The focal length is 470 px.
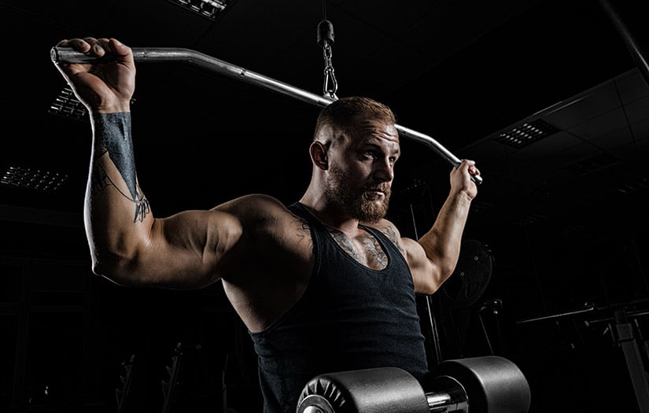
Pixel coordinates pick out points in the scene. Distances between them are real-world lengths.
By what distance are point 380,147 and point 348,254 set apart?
0.33m

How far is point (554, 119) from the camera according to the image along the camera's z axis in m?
5.19

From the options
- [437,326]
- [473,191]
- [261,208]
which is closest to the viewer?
[261,208]

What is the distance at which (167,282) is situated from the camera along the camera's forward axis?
42.3 inches

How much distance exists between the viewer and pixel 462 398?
991 millimetres

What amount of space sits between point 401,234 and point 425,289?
8.69 feet

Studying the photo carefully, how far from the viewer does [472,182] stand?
6.32 ft

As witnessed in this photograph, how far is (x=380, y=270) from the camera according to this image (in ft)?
4.47

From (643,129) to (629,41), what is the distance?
576 centimetres

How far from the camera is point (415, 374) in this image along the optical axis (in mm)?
1241

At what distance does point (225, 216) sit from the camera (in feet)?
4.08

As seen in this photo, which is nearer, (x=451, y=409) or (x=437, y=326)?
(x=451, y=409)

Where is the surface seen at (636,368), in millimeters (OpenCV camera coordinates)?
(1765, 916, 2666)

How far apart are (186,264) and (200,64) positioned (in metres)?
0.49

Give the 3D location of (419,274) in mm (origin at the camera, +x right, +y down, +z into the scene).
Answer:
(331, 236, 1643)

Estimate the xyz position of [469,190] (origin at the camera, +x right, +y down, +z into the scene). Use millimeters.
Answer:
(576, -63, 1878)

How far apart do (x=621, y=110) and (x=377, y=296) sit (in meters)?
5.16

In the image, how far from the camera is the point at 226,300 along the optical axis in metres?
8.01

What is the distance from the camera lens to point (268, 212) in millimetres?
1319

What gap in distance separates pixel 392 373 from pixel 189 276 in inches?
21.3

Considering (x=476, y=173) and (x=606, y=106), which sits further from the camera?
(x=606, y=106)

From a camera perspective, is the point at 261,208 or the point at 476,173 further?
the point at 476,173

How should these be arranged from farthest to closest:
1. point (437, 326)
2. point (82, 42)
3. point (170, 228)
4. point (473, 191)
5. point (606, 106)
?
point (606, 106)
point (437, 326)
point (473, 191)
point (170, 228)
point (82, 42)
